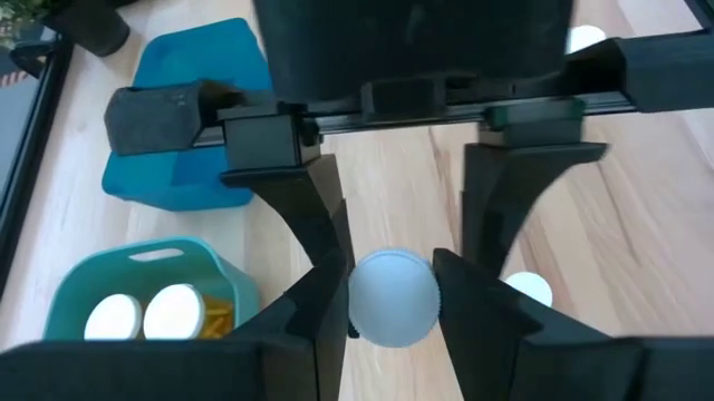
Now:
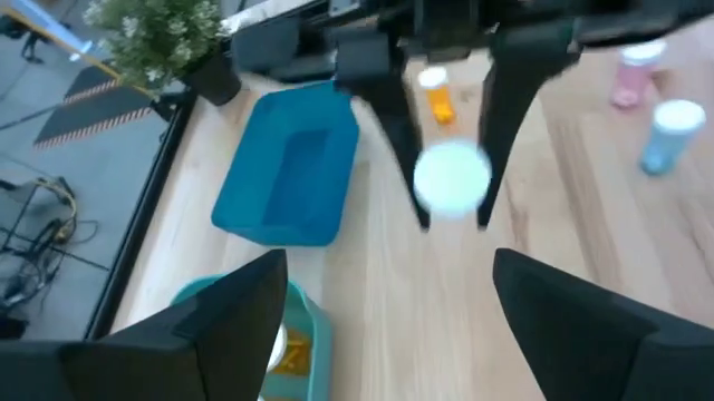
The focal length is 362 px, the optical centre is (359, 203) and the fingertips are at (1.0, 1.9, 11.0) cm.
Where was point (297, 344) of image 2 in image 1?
[221, 313]
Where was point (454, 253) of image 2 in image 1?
[379, 186]
